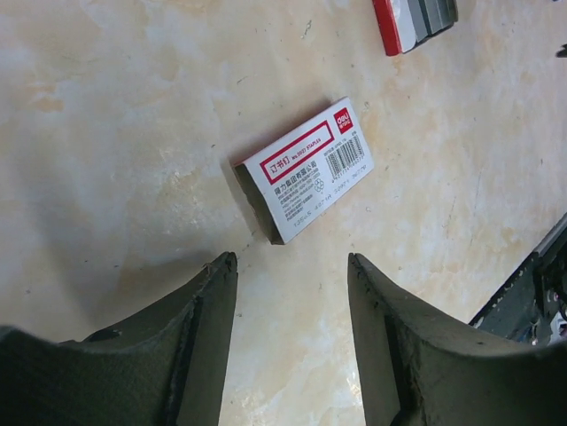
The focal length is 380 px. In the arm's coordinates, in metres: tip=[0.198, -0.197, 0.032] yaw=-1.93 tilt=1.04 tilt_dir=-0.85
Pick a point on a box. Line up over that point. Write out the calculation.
Box: pixel (305, 170)
Where the gripper would land: (258, 256)
Gap right in the image: about 0.014 m
Gap up in the image: about 0.037 m
Image right, in the arm's axes = (cos(yaw), sin(yaw)) = (cos(-1.93), sin(-1.93)) = (-0.352, -0.936)
Image up, in the arm's axes = (-sin(yaw), cos(yaw)) = (0.936, -0.352)
Move = gap right * image right + gap up * image up = 0.014 * (-0.352, -0.936) + 0.037 * (0.936, -0.352) = (0.030, -0.026) m
New position = tip + move = (0.198, -0.197) + (0.030, -0.026) = (0.228, -0.223) m
Distance to move = sqrt(0.030^2 + (-0.026)^2) = 0.040 m
Lined up already (within 0.02 m)? 0.040 >= 0.02, so no
